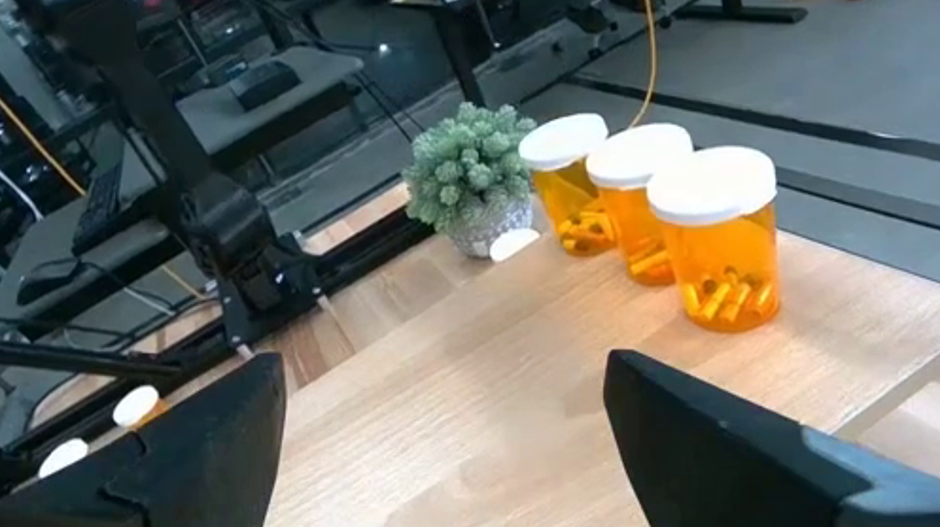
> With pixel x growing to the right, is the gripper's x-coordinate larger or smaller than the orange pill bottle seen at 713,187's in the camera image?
smaller
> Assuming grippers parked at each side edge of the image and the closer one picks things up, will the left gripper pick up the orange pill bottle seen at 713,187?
no
